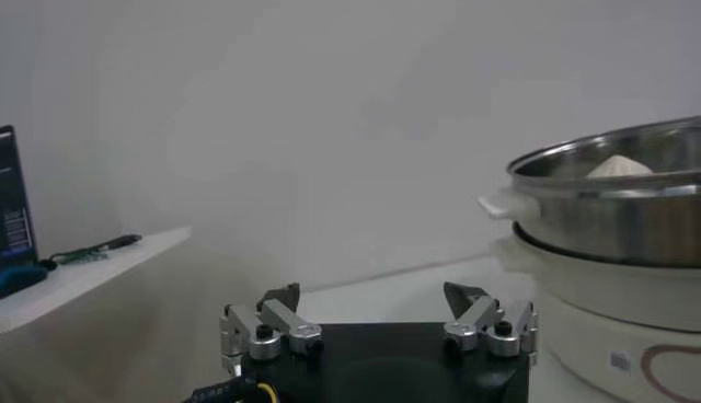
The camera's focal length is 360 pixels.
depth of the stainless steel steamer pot approximately 264 mm
